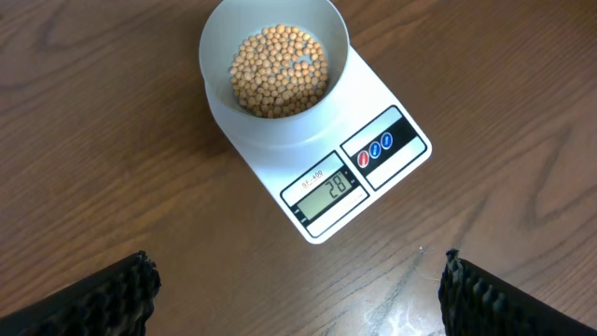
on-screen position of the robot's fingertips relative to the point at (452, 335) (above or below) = above
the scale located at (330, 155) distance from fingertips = 19.9 centimetres
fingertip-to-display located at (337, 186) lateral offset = right 3.4 centimetres
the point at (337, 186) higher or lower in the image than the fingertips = higher
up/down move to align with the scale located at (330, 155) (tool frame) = down 4.3 centimetres
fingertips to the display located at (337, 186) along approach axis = 17.9 centimetres
